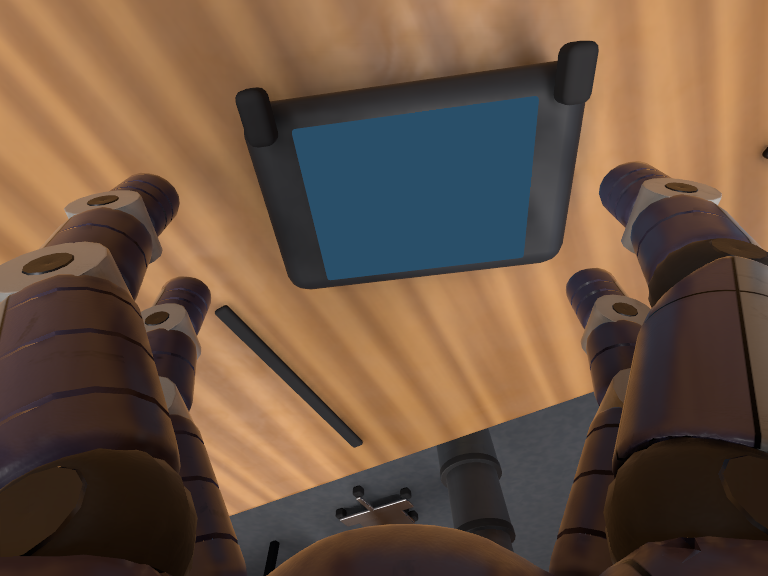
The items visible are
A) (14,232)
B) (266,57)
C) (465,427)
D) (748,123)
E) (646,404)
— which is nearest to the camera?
(646,404)

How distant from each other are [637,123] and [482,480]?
801 millimetres

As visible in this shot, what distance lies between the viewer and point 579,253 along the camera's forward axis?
1.121ft

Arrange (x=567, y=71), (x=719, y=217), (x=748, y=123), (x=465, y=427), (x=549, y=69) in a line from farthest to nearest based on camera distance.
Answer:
(x=465, y=427), (x=748, y=123), (x=549, y=69), (x=567, y=71), (x=719, y=217)

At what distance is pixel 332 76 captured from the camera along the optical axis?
259 mm

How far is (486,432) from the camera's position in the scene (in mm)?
963

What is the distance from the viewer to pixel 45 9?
0.770 ft

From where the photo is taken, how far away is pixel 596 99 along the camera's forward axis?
0.888 feet

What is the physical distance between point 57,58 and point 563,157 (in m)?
0.343

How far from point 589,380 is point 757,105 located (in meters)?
0.295

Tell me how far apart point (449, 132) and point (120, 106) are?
0.234m

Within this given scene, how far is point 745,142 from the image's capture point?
0.951ft

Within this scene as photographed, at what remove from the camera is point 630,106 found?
27.4 centimetres

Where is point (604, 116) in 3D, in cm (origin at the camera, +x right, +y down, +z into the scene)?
(16.4, -12.8, 27.7)

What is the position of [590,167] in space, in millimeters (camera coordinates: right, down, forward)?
(166, -97, 298)

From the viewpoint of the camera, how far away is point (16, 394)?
2.49 inches

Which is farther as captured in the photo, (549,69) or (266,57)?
(266,57)

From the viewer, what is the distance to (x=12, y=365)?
0.228ft

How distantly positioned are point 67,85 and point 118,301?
0.867 feet

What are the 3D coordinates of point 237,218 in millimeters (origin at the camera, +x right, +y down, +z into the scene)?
(-124, -59, 315)

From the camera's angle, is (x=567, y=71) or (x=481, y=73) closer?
(x=567, y=71)

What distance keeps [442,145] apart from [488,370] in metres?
0.277

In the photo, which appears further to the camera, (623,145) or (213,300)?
(213,300)
